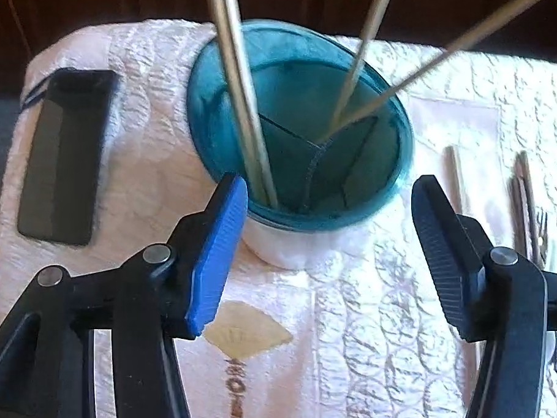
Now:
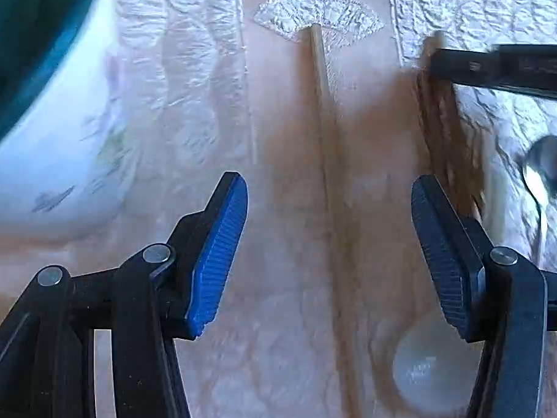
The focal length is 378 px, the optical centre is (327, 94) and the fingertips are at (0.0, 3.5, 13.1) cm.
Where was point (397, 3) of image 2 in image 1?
[501, 131]
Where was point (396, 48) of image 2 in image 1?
[500, 161]
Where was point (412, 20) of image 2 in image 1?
[510, 142]
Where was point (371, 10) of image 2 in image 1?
[486, 135]
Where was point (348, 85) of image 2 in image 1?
[473, 186]
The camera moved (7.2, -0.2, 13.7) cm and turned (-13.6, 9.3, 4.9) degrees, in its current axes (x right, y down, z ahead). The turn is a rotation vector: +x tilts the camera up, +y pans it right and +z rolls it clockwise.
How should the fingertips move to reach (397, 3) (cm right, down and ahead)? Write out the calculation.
In image 1: (501, 131)
Lens distortion: too large to triangulate
Depth ≈ 24.4 cm
Right of the camera ≈ 4.7 cm
Down from the camera ≈ -6.1 cm
Offset = (right, down, depth) − fingertips = (4.7, -6.1, 24.4) − (0.0, 3.5, 13.1) = (4.7, -9.6, 11.3) cm
Between the fingers? no
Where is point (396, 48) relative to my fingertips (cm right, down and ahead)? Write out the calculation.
In image 1: (500, 161)
Lens distortion: too large to triangulate
Depth ≈ 24.0 cm
Right of the camera = (x − centre x) × depth / focal length = (396 − 327) × 24.0 / 378 = 4.4 cm
Down from the camera = (y − centre y) × depth / focal length = (48 − 94) × 24.0 / 378 = -2.9 cm
Offset = (right, down, depth) − fingertips = (4.4, -2.9, 24.0) − (0.0, 3.5, 13.1) = (4.4, -6.4, 10.9) cm
Between the fingers? no
